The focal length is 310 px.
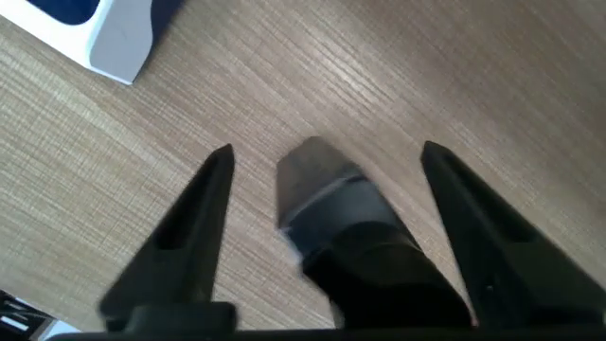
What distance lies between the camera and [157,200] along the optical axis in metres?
0.171

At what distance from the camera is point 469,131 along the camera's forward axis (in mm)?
179

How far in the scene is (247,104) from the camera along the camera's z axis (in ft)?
0.541

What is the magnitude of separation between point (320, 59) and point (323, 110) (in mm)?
27

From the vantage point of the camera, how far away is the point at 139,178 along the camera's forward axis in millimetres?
167

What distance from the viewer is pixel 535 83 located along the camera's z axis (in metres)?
0.176

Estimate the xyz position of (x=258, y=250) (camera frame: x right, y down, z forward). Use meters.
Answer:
(-0.026, 0.048, 0.183)

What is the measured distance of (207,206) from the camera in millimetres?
91

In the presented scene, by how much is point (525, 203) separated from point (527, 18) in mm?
107

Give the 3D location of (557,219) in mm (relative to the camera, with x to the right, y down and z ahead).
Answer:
(162, 32, 197)

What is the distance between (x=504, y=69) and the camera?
0.173 meters

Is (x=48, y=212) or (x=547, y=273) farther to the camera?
(x=48, y=212)

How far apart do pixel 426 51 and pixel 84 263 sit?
224 millimetres

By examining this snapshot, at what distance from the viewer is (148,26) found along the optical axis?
148mm

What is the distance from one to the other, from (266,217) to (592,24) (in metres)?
0.212

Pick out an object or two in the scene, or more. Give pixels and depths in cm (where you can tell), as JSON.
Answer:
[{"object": "white box scanner", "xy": [114, 43]}, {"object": "light wood-grain counter", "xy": [398, 66], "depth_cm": 16.8}]
